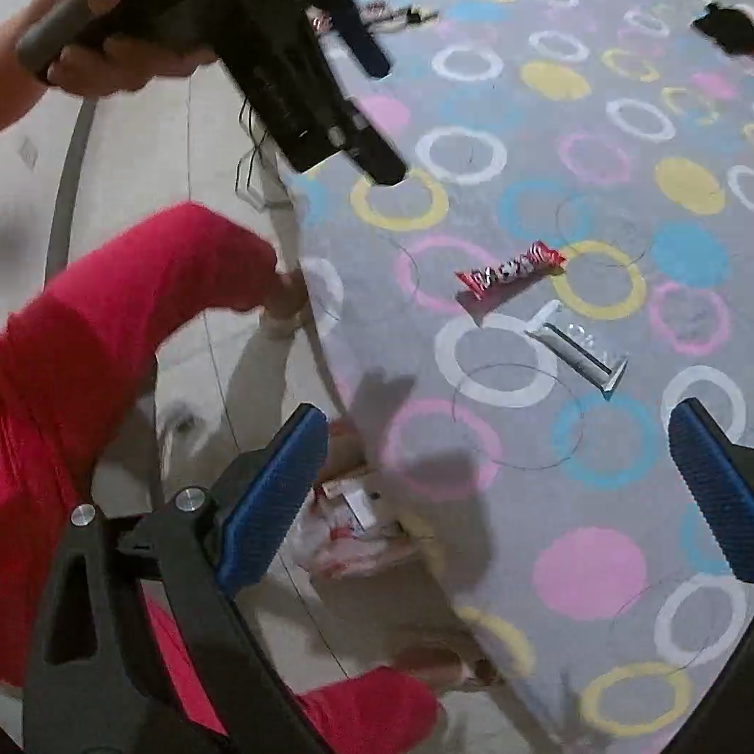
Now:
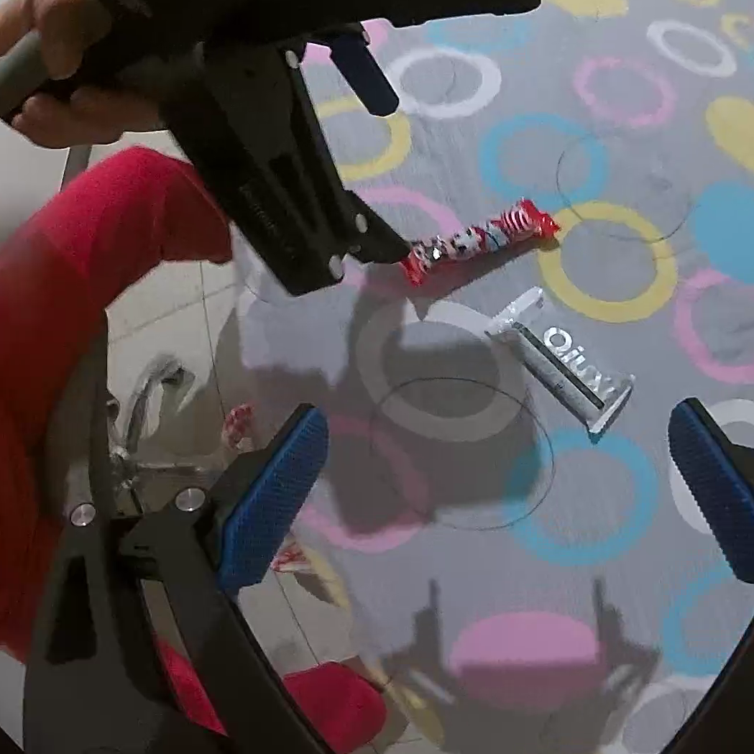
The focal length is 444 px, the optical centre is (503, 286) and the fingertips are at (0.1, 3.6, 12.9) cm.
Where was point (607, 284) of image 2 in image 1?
[600, 295]
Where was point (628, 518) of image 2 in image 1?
[639, 452]
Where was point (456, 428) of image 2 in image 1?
[514, 398]
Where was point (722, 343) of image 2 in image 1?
[683, 329]
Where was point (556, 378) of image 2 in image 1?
[577, 357]
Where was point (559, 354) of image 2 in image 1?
[578, 341]
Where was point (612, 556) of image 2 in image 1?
[632, 482]
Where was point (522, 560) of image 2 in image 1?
[571, 488]
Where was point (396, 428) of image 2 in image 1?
[472, 402]
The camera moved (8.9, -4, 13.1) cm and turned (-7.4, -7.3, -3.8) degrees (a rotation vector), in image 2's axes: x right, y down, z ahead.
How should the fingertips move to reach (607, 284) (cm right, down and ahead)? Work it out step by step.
Match in image 1: (600, 295)
Lens distortion: small
Without the rotation = (600, 295) rotated by (7.4, 7.3, 3.8) degrees = (663, 245)
Parallax in x = 663 − 607 = 56 px
Pixels from centre = 663 − 503 = 160 px
Depth = (focal length × move right − pixels from centre × move ahead) / parallax = (444 × 8.9 − 160 × 13.1) / 56 = (3951.6 − 2096) / 56 = 1855.6 / 56 = 33.1 cm
Right of the camera ≈ 7.9 cm
Down from the camera ≈ -0.1 cm
Offset = (right, down, depth) − fingertips = (7.9, -0.1, 33.1) − (0.1, 3.6, 12.9) = (7.8, -3.7, 20.2) cm
If I closed now, would that point be between the fingertips? no
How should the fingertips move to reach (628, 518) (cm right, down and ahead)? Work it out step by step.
Match in image 1: (639, 452)
Lens distortion: too large to triangulate
Depth ≈ 26.6 cm
Right of the camera ≈ 8.6 cm
Down from the camera ≈ 15.9 cm
Offset = (right, down, depth) − fingertips = (8.6, 15.9, 26.6) − (0.1, 3.6, 12.9) = (8.5, 12.3, 13.7) cm
If I closed now, would that point be between the fingertips? no
